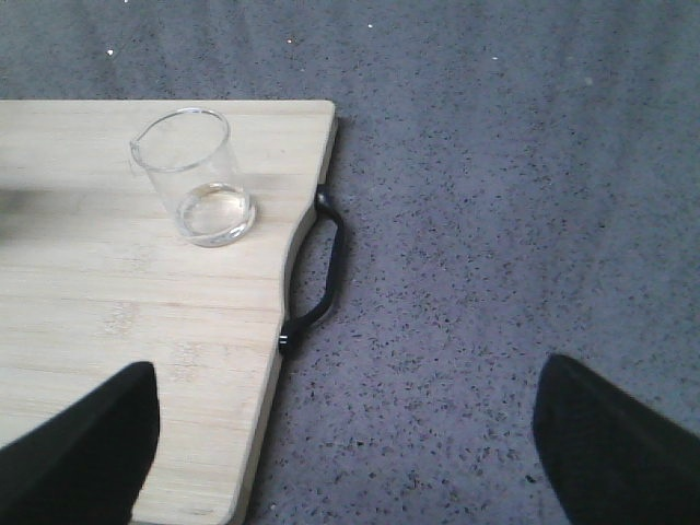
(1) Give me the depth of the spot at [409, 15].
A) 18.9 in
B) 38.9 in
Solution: A
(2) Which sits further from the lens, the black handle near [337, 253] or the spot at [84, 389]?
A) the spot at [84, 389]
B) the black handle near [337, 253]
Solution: B
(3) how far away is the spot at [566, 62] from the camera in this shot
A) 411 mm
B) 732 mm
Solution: A
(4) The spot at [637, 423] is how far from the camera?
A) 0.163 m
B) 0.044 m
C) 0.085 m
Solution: C
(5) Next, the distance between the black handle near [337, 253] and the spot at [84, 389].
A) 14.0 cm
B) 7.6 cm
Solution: A
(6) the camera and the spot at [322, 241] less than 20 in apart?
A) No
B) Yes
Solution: B
